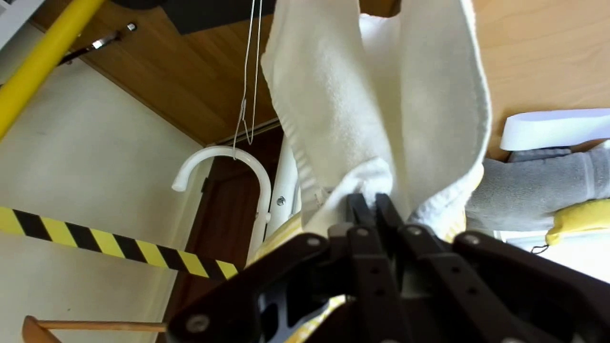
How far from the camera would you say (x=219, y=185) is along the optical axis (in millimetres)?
1775

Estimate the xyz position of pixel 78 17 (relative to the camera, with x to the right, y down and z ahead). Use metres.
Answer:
(-0.664, -0.455, 1.015)

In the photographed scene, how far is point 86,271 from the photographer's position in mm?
1394

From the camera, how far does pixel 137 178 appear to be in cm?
170.2

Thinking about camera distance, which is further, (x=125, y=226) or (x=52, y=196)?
(x=125, y=226)

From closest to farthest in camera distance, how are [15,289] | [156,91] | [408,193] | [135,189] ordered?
[408,193], [15,289], [135,189], [156,91]

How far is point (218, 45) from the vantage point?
152.4 centimetres

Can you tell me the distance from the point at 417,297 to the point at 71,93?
6.033ft

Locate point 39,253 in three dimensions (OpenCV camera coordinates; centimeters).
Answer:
(-97.9, 28.9, 128.0)

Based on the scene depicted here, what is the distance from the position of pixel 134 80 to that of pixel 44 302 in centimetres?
106.9

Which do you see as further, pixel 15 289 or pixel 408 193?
pixel 15 289

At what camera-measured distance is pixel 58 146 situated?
1.433 metres

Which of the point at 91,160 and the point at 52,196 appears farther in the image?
the point at 91,160

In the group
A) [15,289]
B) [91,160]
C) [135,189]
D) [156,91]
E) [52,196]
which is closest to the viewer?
[15,289]

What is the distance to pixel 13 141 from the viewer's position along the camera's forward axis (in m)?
1.303

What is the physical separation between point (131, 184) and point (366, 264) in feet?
5.848

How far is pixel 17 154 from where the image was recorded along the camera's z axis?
1305 mm

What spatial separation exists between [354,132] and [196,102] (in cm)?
183.7

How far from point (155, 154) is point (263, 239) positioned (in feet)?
5.171

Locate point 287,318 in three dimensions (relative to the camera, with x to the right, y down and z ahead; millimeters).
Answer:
(-6, 45, 110)

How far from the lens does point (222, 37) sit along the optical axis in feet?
4.892

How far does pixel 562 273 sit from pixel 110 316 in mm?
1681

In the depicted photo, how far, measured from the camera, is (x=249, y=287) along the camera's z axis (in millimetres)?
96
